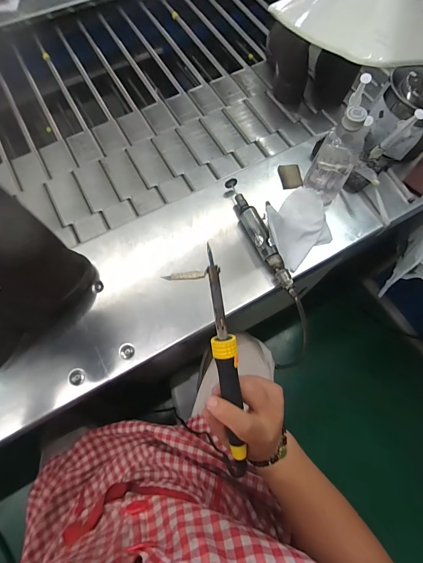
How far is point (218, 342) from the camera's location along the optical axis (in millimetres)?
283

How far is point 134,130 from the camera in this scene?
718mm

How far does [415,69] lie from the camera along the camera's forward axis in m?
0.560

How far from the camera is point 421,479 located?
1.302m

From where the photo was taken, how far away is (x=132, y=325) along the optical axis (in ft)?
1.653

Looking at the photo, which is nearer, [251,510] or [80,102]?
[251,510]

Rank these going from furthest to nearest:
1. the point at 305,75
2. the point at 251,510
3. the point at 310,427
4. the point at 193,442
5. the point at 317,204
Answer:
the point at 310,427
the point at 305,75
the point at 317,204
the point at 193,442
the point at 251,510

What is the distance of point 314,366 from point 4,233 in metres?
1.668

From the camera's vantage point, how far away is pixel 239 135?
0.721 metres

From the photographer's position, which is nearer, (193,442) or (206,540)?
(206,540)

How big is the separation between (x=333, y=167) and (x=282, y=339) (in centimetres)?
85.4

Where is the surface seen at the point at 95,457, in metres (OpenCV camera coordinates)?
(-0.216, 0.328, 0.560)

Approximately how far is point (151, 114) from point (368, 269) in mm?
1109

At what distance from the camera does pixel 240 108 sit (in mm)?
751

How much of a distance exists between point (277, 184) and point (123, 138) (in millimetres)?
379

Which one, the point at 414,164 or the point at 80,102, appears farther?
the point at 80,102

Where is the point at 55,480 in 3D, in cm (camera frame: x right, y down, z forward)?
(-28.1, 35.9, 54.2)

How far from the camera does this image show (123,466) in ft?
1.713

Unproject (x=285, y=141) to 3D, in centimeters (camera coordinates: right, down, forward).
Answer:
(17.5, -33.1, 70.8)

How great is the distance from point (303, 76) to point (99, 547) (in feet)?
3.066

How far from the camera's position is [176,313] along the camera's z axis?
0.513 meters

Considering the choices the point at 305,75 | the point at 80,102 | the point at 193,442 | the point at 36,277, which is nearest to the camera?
the point at 36,277

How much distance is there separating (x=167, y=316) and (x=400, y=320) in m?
1.185
